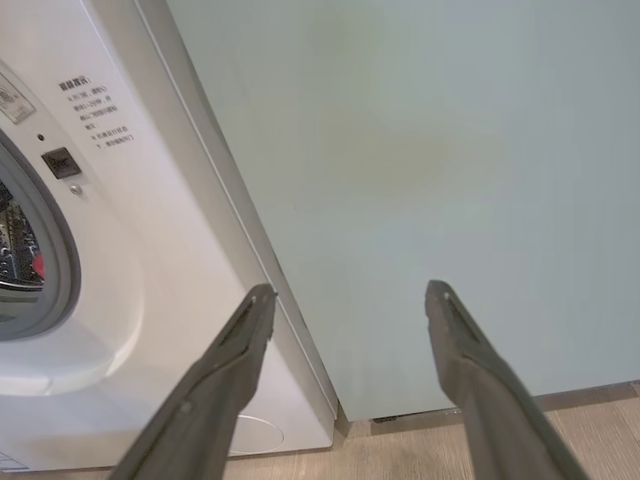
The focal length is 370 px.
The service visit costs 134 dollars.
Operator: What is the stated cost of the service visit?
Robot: 134 dollars
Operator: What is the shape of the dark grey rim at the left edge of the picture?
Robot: The rim is curved and appears to be part of a circle.
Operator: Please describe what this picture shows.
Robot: The picture shows part of a white front-loading appliance beside a large, plain pale green panel on a wood-look floor, with two dark gripper fingers in the foreground.
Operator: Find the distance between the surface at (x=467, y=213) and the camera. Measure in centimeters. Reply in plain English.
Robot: 28.9 centimetres.
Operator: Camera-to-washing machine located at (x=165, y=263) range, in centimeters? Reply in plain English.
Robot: Roughly 32.6 centimetres from the viewpoint.
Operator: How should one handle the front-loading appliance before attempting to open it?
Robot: One should make sure that its cycle has fully stopped before opening it gently.
